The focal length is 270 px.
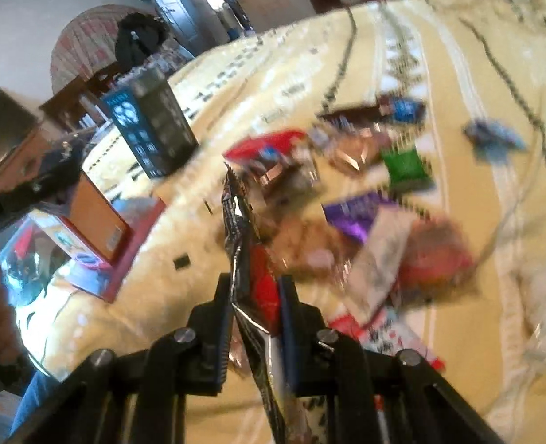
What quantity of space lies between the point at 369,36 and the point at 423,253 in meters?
0.666

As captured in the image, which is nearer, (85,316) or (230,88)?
(85,316)

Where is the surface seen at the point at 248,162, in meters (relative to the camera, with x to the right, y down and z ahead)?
(-0.027, -0.067, 0.300)

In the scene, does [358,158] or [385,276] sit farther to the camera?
[358,158]

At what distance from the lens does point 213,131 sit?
49.9 centimetres

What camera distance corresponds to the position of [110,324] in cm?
27.1

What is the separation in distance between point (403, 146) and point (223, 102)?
449mm

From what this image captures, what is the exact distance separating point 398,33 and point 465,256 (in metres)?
0.647

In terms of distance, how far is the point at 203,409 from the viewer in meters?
0.171

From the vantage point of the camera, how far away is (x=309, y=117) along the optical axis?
0.403 meters

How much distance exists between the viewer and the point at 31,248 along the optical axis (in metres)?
0.330

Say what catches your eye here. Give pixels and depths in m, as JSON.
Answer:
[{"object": "red-black packet", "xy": [251, 273], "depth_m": 0.114}]

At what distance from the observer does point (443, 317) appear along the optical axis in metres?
0.158

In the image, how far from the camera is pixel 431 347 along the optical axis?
14.8 centimetres

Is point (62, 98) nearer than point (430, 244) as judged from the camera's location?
No

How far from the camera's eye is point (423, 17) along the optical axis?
0.546 m

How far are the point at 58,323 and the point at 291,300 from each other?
1.271ft

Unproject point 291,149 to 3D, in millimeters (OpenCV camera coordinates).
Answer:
(24, -92, 341)
